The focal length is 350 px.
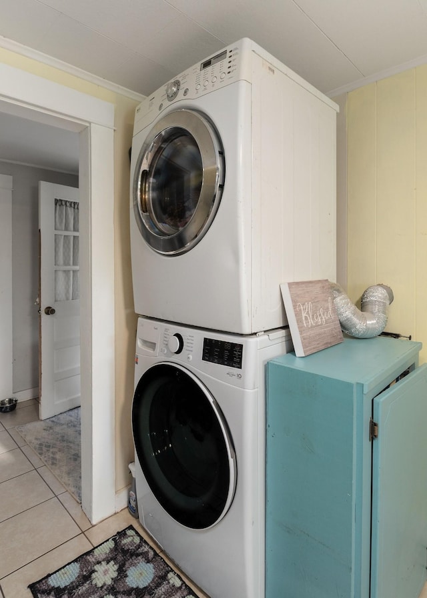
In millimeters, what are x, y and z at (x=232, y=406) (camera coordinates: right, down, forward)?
(64, 362, 1163)

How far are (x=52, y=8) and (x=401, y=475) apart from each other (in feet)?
6.54

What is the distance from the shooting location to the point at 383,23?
127 cm

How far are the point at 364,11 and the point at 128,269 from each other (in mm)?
1436

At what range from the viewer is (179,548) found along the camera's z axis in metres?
1.44

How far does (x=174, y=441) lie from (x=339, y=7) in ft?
5.67

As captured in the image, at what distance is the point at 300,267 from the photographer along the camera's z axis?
137cm

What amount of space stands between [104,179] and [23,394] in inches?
101

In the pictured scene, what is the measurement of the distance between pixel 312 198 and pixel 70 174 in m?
2.90

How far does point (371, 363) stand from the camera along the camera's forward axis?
1.16 metres

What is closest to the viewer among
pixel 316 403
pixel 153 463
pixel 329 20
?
pixel 316 403

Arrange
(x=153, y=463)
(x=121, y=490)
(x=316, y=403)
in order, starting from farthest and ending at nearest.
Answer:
1. (x=121, y=490)
2. (x=153, y=463)
3. (x=316, y=403)

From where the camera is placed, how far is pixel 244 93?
109 centimetres

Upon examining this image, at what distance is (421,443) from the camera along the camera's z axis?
4.20 feet

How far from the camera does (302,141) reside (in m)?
1.35

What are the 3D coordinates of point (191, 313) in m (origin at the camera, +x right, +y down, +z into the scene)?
(-0.08, 0.05, 1.31)

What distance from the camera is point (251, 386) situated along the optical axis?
1135mm

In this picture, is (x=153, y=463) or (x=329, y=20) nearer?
(x=329, y=20)

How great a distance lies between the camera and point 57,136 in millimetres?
2496

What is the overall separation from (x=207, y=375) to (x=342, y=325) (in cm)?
64

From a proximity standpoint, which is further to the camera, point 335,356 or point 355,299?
point 355,299

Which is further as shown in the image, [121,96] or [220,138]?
[121,96]

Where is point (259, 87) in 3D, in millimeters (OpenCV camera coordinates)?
(150, -696, 1138)
